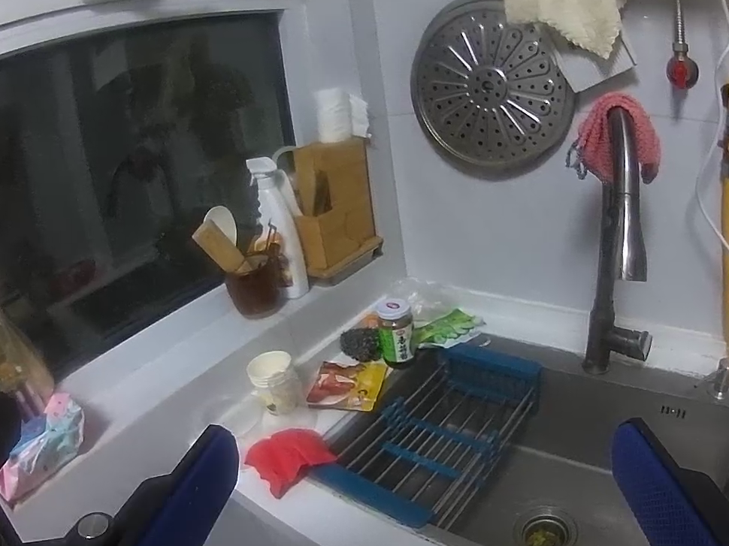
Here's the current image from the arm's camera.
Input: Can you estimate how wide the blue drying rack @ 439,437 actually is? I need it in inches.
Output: The width of the blue drying rack @ 439,437 is 8.4 inches.
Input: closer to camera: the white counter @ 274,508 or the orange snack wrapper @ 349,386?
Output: Weighing the white counter @ 274,508 against the orange snack wrapper @ 349,386 for camera distance, the nearer is the white counter.
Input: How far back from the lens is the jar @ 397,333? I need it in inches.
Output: The camera is separated from the jar @ 397,333 by 30.4 inches.
